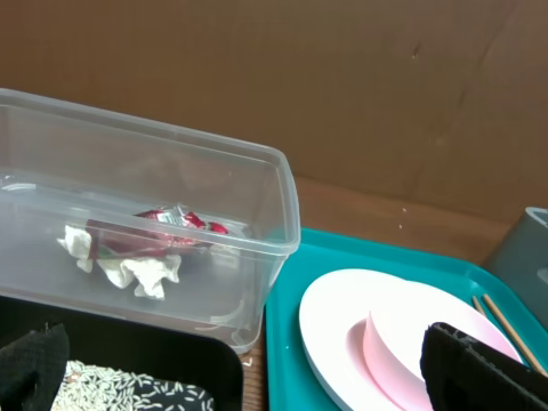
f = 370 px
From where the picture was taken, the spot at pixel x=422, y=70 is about 56.0 centimetres away.
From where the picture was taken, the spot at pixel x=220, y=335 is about 29.7 centimetres away.
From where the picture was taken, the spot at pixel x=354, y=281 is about 38.4 centimetres away.
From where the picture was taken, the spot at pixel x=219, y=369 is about 24.5 centimetres away.
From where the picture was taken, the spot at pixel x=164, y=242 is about 24.8 centimetres away.
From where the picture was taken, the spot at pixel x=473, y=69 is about 56.1 centimetres away.
